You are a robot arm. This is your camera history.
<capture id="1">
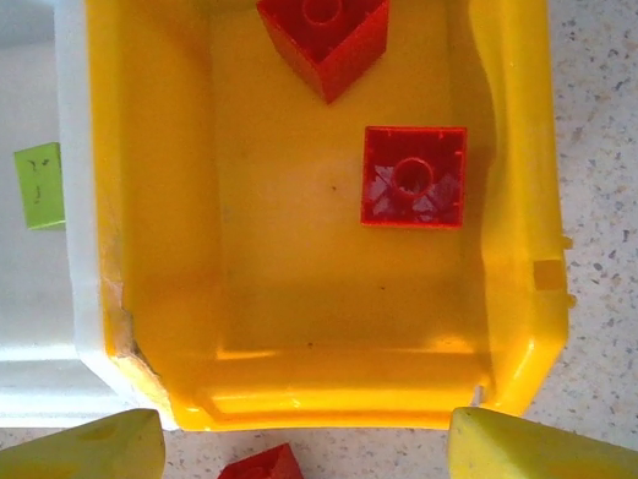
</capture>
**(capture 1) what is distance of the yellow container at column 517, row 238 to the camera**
Roughly 12.1 centimeters

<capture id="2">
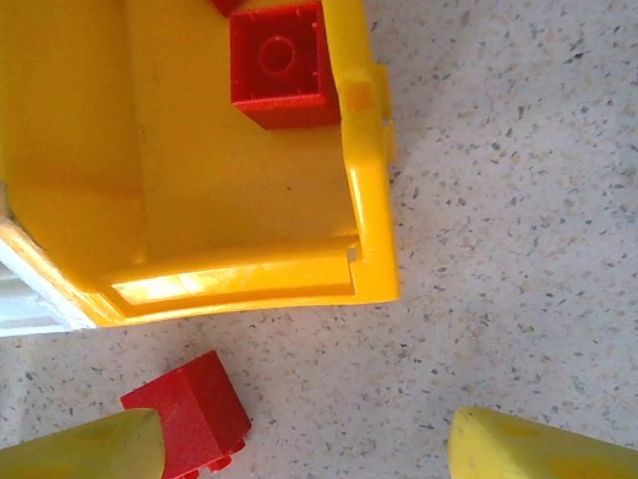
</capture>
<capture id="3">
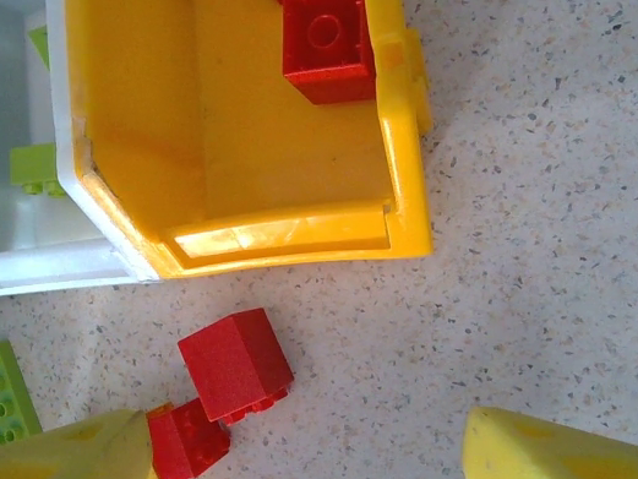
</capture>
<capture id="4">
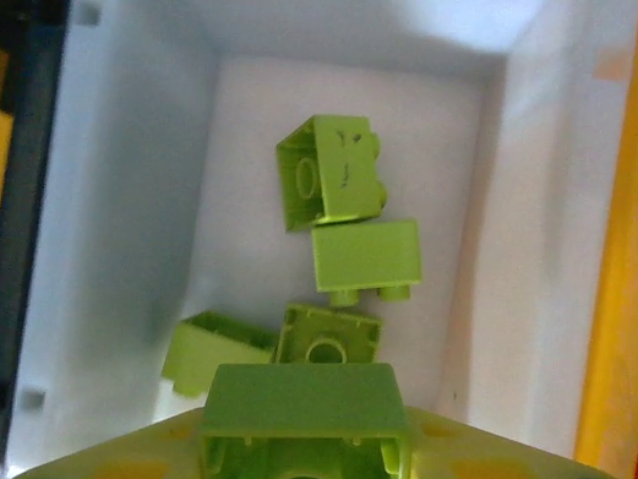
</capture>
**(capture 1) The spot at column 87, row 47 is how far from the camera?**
Roughly 13.2 centimeters

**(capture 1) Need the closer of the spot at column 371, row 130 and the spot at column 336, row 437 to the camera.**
The spot at column 371, row 130

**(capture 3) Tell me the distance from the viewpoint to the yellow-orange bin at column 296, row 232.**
Roughly 18.6 centimeters

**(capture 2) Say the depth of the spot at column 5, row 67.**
Roughly 14.7 centimeters

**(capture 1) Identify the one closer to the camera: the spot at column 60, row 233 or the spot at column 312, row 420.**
The spot at column 312, row 420

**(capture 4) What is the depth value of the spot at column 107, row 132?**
Roughly 11.1 centimeters

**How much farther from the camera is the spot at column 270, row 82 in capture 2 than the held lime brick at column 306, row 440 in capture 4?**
8.7 centimeters

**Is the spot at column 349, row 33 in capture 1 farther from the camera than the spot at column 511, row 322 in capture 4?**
Yes

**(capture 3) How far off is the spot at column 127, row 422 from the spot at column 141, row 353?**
Roughly 18.7 centimeters

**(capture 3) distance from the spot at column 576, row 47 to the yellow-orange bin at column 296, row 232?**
Roughly 13.3 centimeters

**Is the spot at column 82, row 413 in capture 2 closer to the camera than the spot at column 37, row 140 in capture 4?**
No

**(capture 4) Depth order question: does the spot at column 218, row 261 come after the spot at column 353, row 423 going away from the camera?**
Yes

